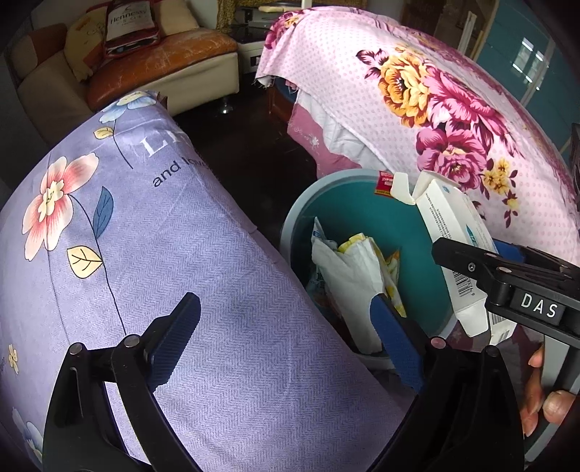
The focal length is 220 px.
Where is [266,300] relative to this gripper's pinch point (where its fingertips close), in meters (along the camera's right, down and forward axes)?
(-0.011, 0.006, 0.008)

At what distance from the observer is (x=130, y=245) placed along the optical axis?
0.485 feet

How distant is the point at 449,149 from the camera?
247mm

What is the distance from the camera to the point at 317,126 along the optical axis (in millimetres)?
501

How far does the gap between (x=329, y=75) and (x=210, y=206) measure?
376mm

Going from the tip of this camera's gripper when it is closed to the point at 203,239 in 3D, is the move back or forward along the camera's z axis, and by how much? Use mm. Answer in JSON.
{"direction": "forward", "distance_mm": 24}

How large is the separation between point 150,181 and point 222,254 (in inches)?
4.07

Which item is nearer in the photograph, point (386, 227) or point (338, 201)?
point (338, 201)

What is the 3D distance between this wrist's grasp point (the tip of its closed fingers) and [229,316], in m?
0.038

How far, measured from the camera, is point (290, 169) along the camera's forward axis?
2.804 ft

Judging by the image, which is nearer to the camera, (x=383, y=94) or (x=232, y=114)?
(x=383, y=94)

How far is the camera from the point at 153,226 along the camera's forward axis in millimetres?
156

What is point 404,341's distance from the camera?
7.3 centimetres

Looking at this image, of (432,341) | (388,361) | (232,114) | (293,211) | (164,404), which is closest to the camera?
(432,341)

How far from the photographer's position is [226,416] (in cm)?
10.3

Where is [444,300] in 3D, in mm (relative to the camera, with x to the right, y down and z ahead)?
(204, 81, 220)

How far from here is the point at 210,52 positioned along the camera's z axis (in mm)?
606

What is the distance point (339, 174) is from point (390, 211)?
0.343 feet

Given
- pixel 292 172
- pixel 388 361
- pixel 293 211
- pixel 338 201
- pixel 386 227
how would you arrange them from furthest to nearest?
pixel 292 172, pixel 386 227, pixel 338 201, pixel 293 211, pixel 388 361

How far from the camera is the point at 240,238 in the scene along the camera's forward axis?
0.156m

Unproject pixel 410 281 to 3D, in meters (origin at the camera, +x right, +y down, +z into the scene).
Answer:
(0.206, 0.073, 0.315)

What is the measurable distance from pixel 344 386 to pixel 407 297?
255mm

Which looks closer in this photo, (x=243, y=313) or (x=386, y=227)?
(x=243, y=313)

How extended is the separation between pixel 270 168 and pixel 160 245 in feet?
2.490

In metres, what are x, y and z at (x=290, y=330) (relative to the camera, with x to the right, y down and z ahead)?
(0.004, 0.059, 0.131)

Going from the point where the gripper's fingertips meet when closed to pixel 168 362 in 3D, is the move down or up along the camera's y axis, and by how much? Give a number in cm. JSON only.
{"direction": "down", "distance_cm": 1.7}

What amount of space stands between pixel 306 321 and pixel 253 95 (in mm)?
1287
